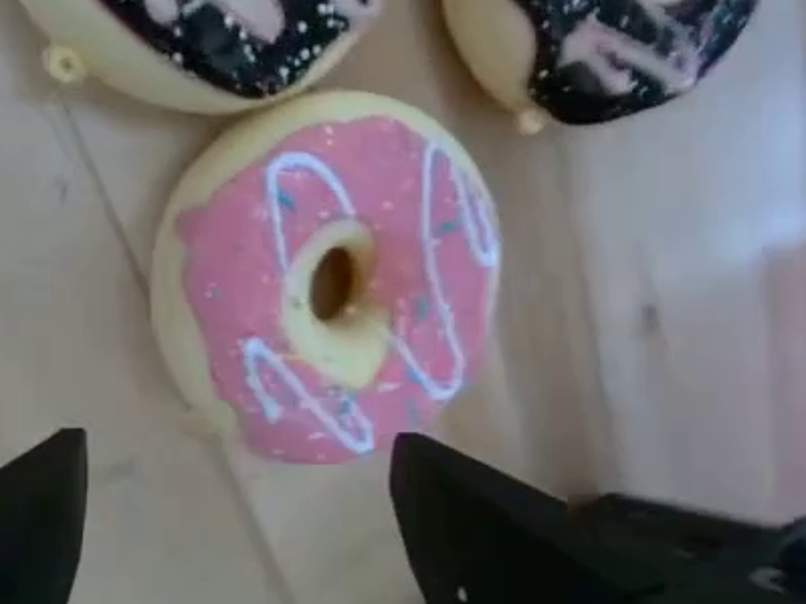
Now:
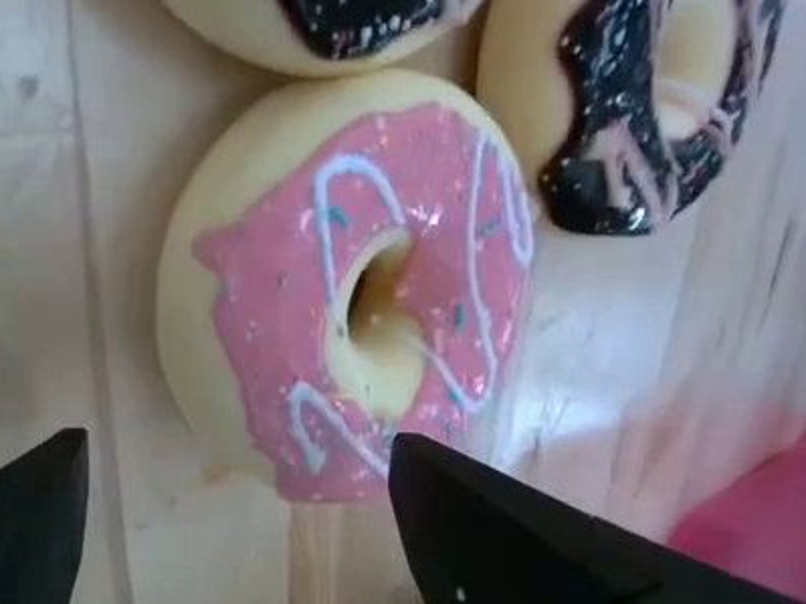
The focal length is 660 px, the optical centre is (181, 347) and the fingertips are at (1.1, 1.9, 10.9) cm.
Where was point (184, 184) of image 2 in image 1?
[169, 198]
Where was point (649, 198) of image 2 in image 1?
[656, 69]
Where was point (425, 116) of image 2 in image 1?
[369, 127]
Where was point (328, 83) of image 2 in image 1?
[271, 108]
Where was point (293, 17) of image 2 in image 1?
[220, 85]
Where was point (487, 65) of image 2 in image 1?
[451, 19]
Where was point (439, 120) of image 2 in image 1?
[384, 130]
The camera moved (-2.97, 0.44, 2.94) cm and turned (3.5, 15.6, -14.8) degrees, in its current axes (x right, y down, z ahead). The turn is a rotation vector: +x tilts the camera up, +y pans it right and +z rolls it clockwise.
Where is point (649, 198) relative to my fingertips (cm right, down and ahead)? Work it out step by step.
Match in image 1: (656, 69)
Lens distortion: small
Without the rotation = (656, 69) rotated by (-3.5, -15.6, 14.8) degrees = (458, 239)
Shift in x = 458 - 649 = -191 px
Pixels from centre = 458 - 181 = 277 px
Depth = (focal length × move right - pixels from centre × move ahead) / shift = (660 × (-2.97) - 277 × 2.94) / (-191) = (-1960.2 - 814.38) / (-191) = -2774.58 / (-191) = 14.5 cm
Right of the camera = (x - centre x) × depth / focal length = (649 - 181) × 14.5 / 660 = 10.3 cm
Down from the camera = (y - centre y) × depth / focal length = (198 - 347) × 14.5 / 660 = -3.3 cm
Offset = (right, down, depth) - fingertips = (10.3, -3.3, 14.5) - (1.1, 1.9, 10.9) = (9.2, -5.2, 3.6) cm
Would closing now pinch that exact spot? no
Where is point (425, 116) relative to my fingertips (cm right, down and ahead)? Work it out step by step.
Match in image 1: (369, 127)
Lens distortion: small
Without the rotation = (369, 127) rotated by (-3.5, -15.6, 14.8) degrees = (226, 209)
Shift in x = 226 - 425 = -199 px
Pixels from centre = 226 - 181 = 45 px
Depth = (focal length × move right - pixels from centre × move ahead) / shift = (660 × (-2.97) - 45 × 2.94) / (-199) = (-1960.2 - 132.3) / (-199) = -2092.5 / (-199) = 10.5 cm
Right of the camera = (x - centre x) × depth / focal length = (425 - 181) × 10.5 / 660 = 3.9 cm
Down from the camera = (y - centre y) × depth / focal length = (116 - 347) × 10.5 / 660 = -3.7 cm
Offset = (right, down, depth) - fingertips = (3.9, -3.7, 10.5) - (1.1, 1.9, 10.9) = (2.8, -5.6, -0.4) cm
Would closing now pinch that exact spot? no
